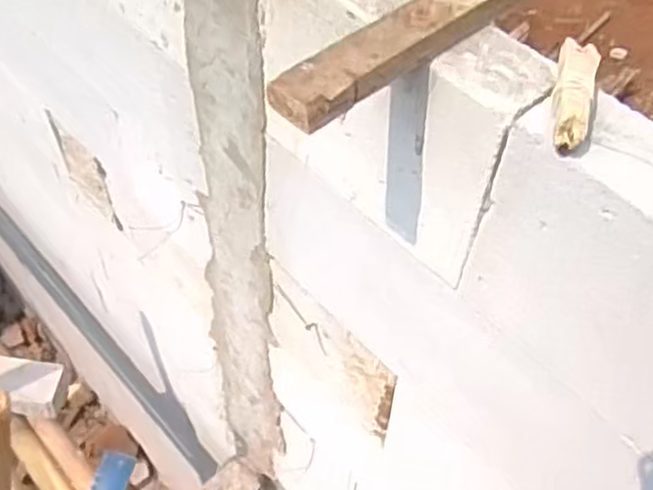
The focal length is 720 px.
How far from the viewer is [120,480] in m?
1.496

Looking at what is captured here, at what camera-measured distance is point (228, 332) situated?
48.40 inches

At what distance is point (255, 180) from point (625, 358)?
0.465 m

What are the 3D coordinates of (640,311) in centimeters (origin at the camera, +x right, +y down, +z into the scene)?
(21.1, 4.4, 47.4)

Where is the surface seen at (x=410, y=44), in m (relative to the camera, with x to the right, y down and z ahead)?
(0.056, -0.133, 0.493)

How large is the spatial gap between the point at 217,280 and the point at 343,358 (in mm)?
323

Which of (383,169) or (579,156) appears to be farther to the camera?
(383,169)

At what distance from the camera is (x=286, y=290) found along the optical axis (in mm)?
942

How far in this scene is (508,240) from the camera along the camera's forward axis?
0.543 meters

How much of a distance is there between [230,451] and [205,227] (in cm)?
82.0

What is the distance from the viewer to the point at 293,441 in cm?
129.8

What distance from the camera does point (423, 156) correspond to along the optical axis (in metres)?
0.577

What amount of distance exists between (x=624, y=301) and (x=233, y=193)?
1.751 ft

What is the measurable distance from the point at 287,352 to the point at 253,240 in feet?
0.740

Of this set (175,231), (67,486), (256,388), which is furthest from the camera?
(67,486)

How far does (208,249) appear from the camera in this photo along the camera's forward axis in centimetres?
109.9

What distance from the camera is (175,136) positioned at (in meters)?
0.949

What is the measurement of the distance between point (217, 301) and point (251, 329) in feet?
0.299

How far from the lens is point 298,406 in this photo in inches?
46.03

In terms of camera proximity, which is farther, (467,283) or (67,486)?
(67,486)

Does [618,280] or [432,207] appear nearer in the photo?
[618,280]

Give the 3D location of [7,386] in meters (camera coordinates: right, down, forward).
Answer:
(-0.687, 0.306, 1.568)

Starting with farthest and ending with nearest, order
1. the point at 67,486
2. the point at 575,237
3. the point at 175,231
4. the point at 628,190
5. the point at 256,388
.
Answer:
the point at 67,486 > the point at 256,388 > the point at 175,231 > the point at 575,237 > the point at 628,190
